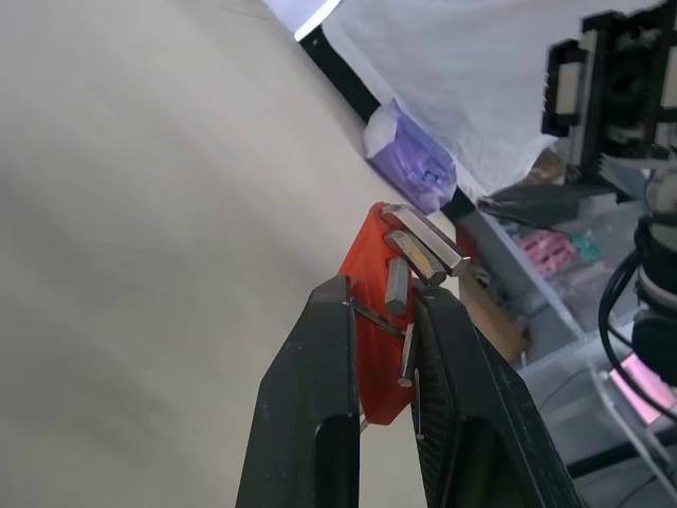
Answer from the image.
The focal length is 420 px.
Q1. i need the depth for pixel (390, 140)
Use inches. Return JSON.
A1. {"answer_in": 19.6}

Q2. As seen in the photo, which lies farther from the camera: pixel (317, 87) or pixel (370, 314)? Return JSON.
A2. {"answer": "pixel (317, 87)"}

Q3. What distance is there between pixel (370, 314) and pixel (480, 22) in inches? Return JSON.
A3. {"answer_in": 22.5}

